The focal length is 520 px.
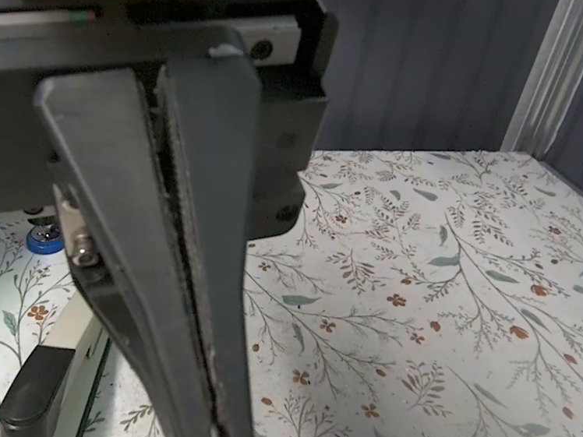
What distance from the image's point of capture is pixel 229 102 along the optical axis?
0.357 ft

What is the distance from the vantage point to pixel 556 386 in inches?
17.26

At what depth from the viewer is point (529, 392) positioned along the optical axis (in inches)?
16.80

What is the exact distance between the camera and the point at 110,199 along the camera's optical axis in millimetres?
96

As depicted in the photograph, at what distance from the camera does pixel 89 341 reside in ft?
1.123

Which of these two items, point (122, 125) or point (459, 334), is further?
point (459, 334)

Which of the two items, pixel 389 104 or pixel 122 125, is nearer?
pixel 122 125

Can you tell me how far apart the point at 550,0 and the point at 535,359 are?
50.1cm

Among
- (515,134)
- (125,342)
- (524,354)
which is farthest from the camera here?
(515,134)

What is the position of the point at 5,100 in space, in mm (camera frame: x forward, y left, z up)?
(101, 59, 22)

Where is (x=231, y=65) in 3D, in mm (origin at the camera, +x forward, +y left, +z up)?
(111, 14, 30)

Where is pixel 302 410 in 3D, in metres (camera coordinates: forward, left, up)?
(0.374, -0.005, -0.129)

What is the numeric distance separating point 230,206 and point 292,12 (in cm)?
5.9

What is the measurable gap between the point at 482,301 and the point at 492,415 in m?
0.128

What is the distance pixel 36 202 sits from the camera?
0.133 metres

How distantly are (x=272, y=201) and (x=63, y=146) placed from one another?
7.3 cm

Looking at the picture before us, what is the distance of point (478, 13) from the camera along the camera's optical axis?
739 mm

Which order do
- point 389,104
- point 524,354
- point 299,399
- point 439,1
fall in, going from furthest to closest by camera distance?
1. point 389,104
2. point 439,1
3. point 524,354
4. point 299,399

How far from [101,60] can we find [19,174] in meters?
0.037

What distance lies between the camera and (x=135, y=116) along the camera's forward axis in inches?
4.00

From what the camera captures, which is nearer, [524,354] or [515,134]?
[524,354]

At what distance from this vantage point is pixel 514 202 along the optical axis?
0.685m

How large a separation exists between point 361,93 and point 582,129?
1.016ft
